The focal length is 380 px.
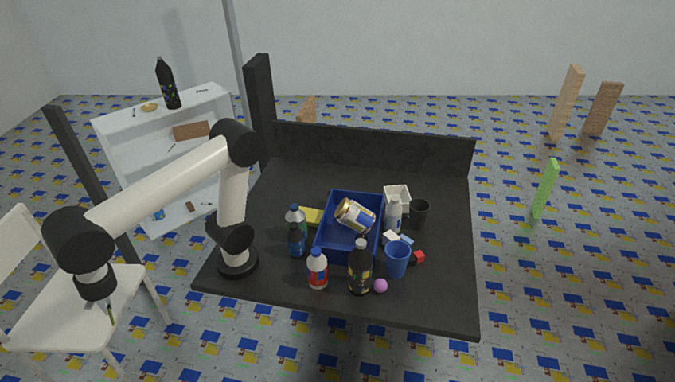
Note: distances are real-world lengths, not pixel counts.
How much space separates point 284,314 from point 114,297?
2.787 feet

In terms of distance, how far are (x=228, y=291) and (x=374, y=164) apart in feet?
2.901

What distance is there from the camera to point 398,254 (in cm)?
120.5

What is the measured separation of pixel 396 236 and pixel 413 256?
0.088 metres

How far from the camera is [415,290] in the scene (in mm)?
1158

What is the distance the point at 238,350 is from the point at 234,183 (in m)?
1.267

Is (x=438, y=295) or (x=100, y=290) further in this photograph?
(x=438, y=295)

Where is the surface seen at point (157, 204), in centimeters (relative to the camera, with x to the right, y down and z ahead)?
(-41.3, 3.2, 86.9)

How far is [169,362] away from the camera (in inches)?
75.48

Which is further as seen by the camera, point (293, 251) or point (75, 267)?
point (293, 251)

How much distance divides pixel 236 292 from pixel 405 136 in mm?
934

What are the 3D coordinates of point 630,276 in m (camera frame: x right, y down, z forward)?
(1.757, 0.514, 2.280)

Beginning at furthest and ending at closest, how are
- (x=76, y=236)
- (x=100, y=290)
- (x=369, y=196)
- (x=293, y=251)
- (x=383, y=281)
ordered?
(x=369, y=196), (x=293, y=251), (x=383, y=281), (x=100, y=290), (x=76, y=236)

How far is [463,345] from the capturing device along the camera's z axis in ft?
6.422

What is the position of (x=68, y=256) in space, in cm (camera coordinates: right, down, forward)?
(-52.6, 12.9, 74.3)

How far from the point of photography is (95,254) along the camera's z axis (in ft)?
2.563

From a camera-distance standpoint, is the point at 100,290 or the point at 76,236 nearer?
the point at 76,236

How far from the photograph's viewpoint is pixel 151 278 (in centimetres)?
233.3

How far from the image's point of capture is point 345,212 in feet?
4.009

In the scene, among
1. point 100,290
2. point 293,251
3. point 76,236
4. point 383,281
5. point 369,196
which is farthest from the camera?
point 369,196

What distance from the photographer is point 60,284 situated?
1740 mm

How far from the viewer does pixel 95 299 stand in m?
0.873

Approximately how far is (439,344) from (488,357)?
239 millimetres
